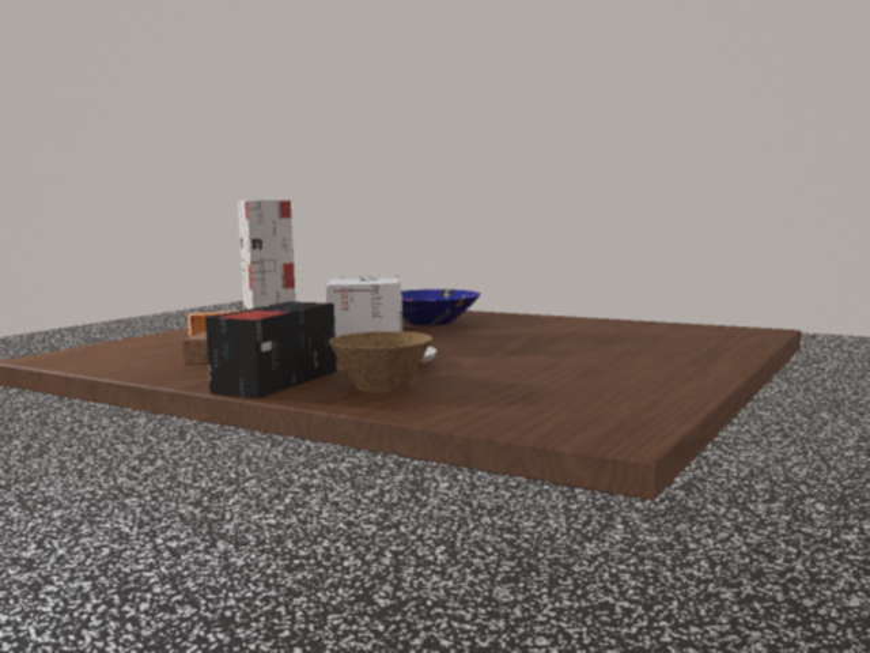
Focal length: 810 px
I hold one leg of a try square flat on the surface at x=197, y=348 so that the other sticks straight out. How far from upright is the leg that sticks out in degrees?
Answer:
about 90°
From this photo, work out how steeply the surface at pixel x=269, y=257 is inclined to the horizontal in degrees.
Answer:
about 90°
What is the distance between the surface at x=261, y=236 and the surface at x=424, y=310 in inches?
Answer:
about 11 in
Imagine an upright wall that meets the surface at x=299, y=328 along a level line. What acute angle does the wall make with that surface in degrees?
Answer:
about 0°
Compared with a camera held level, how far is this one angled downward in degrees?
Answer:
about 9°
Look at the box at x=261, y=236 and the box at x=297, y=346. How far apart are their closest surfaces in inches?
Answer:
about 8 in
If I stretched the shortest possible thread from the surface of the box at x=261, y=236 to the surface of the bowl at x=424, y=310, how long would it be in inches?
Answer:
about 6 in
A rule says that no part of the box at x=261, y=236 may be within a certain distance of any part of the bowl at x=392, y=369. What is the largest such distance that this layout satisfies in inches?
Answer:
about 12 in
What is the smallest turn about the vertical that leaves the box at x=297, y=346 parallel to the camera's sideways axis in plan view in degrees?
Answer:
about 64°
